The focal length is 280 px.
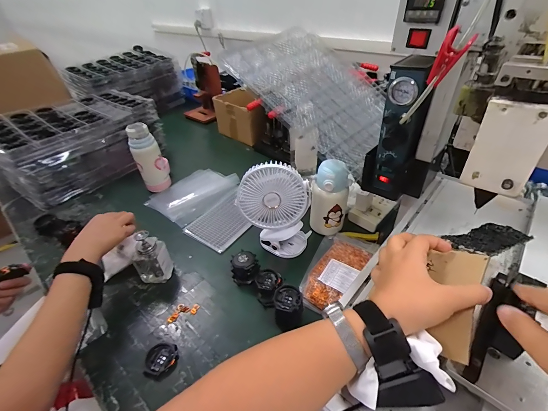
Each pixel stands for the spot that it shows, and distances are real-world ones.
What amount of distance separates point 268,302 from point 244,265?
0.282 ft

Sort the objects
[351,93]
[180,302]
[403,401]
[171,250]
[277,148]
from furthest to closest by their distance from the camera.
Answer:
[277,148]
[351,93]
[171,250]
[180,302]
[403,401]

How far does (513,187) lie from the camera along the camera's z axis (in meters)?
0.28

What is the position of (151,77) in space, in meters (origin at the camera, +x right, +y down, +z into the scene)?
(-0.623, -0.650, 1.402)

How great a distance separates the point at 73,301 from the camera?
1.356ft

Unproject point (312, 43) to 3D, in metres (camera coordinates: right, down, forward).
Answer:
(0.107, -0.451, 0.766)

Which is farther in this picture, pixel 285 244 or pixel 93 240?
pixel 285 244

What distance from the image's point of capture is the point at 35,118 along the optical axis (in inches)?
32.83

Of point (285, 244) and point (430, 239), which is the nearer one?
point (430, 239)

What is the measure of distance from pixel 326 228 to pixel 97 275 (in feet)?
1.54

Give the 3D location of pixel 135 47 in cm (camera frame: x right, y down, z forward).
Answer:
(-78.6, -89.6, 156.6)

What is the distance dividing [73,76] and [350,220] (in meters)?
1.23

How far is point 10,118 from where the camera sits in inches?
32.35

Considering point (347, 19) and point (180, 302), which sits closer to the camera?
point (180, 302)

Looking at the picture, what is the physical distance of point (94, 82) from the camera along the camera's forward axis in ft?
4.02

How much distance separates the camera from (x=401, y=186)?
0.53 metres

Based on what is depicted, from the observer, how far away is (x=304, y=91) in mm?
690

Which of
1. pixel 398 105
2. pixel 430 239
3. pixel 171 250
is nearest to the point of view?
pixel 430 239

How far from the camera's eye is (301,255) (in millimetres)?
630

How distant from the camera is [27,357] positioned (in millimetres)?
345

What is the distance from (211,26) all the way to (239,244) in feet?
4.81

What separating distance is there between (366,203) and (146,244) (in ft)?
1.65
